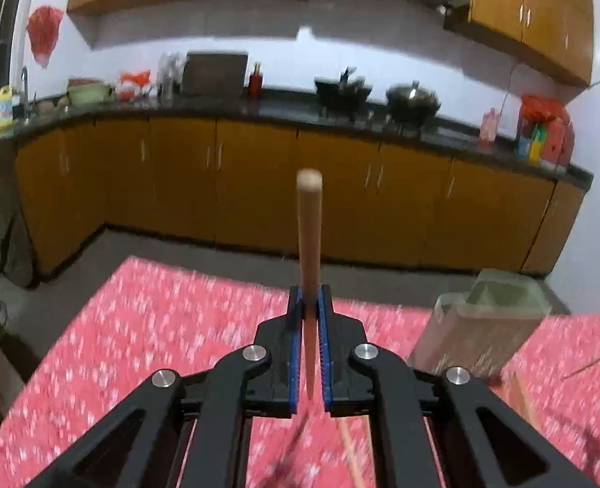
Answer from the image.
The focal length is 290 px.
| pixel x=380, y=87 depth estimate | 1.6 meters. |
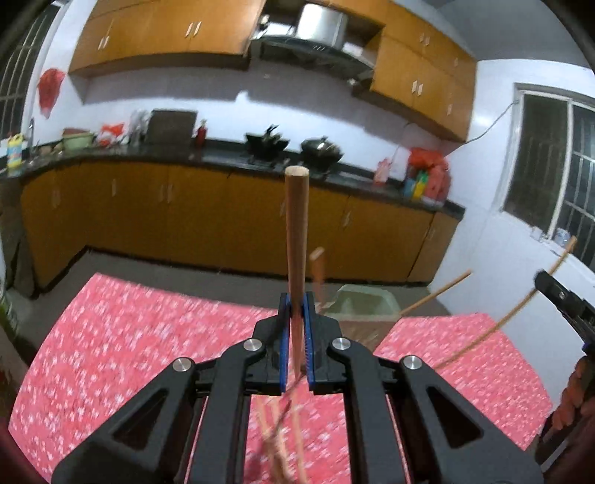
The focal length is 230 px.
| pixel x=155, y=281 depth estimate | 1.3 meters. |
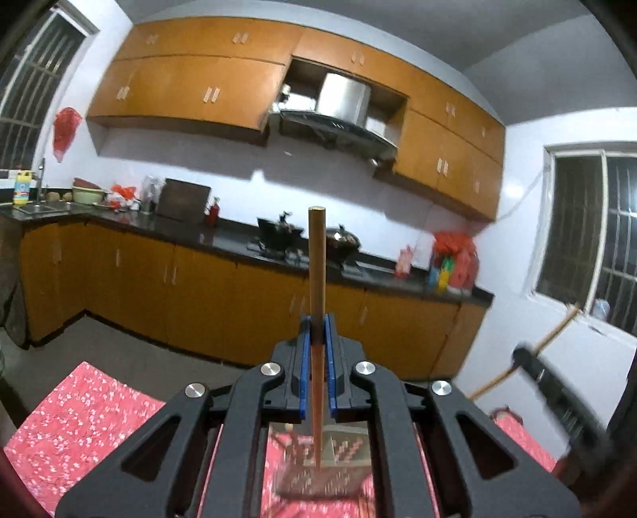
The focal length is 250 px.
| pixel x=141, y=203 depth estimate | 1.5 meters. |
